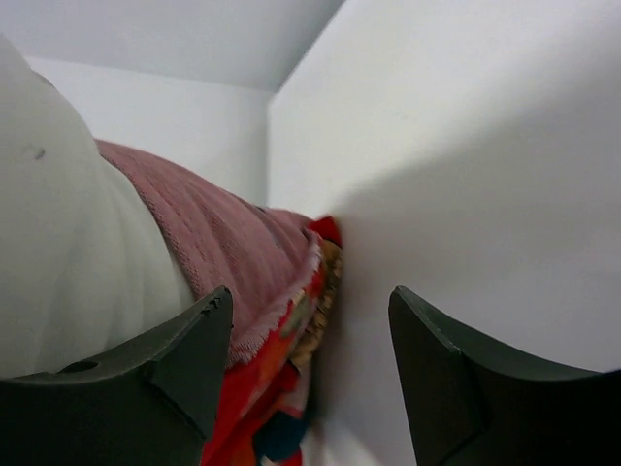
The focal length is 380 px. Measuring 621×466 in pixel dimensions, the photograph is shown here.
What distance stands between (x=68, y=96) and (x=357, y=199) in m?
0.679

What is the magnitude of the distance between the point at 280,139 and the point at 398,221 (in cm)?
46.5

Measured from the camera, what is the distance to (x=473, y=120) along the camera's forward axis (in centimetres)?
25.5

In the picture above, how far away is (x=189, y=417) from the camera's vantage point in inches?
3.78

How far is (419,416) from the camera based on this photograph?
10.8 centimetres

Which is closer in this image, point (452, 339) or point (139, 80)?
point (452, 339)

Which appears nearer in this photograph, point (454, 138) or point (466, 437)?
point (466, 437)

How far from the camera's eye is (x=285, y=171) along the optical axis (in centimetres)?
70.2

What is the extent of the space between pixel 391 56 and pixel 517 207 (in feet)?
0.705

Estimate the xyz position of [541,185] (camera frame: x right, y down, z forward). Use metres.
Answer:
(0.123, -0.027, 0.205)

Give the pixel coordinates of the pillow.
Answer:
(58, 262)

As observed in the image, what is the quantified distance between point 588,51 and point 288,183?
53.2 centimetres

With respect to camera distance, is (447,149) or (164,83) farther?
(164,83)

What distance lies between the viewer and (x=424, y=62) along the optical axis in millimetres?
312

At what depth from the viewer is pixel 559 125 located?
19.8cm

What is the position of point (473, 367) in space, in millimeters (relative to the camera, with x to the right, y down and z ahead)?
(30, 25, 73)

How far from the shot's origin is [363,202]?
1.327 feet

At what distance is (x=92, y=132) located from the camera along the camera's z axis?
2.519 feet

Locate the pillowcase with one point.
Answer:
[233,262]
